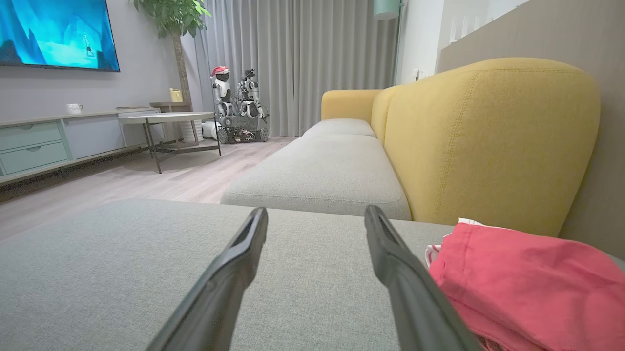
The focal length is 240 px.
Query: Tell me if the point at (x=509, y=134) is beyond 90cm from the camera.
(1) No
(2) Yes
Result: (1)
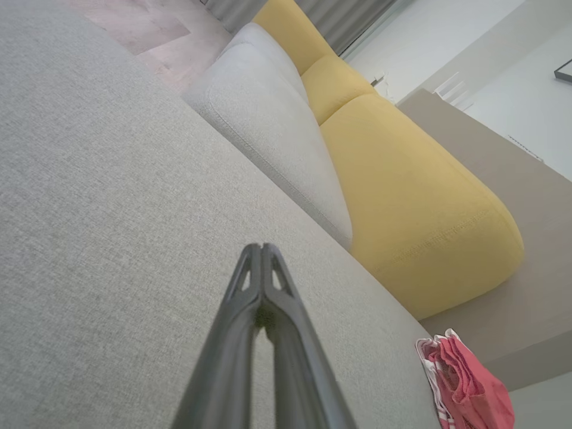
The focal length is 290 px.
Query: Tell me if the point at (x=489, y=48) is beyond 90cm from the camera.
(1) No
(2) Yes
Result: (2)
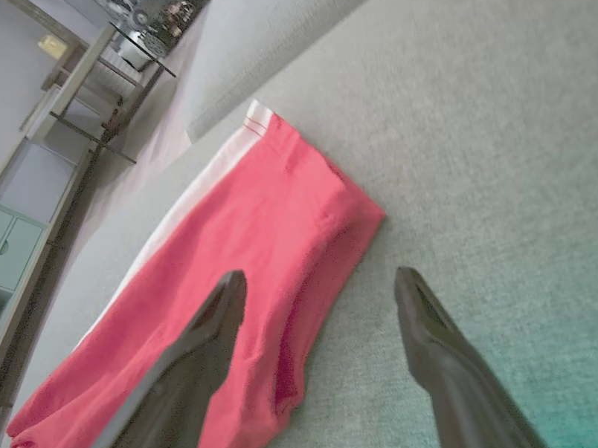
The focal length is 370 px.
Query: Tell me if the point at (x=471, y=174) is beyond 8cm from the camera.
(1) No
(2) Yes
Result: (2)
